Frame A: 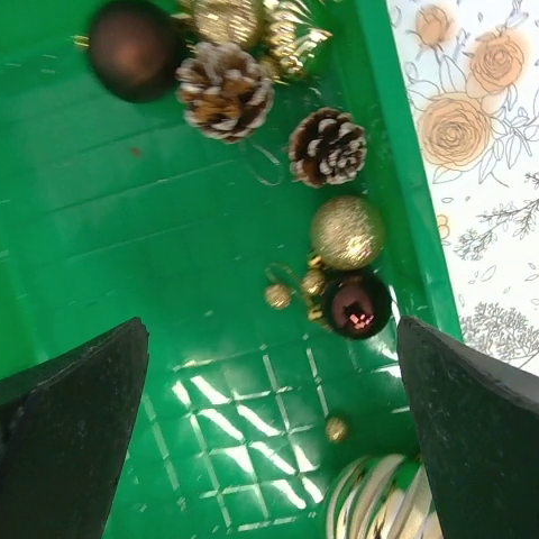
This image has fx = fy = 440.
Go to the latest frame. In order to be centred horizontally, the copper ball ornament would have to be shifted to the right.
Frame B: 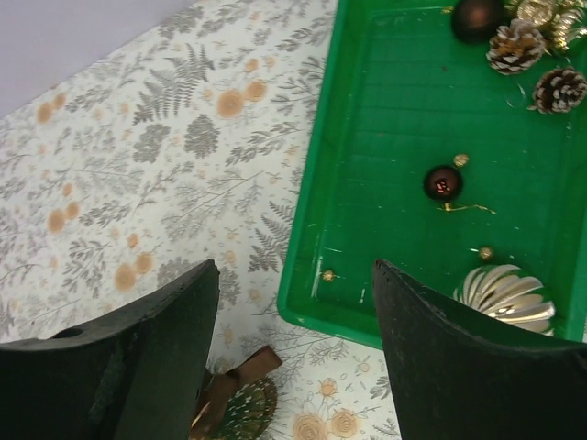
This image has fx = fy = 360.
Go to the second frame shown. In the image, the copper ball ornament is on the right.
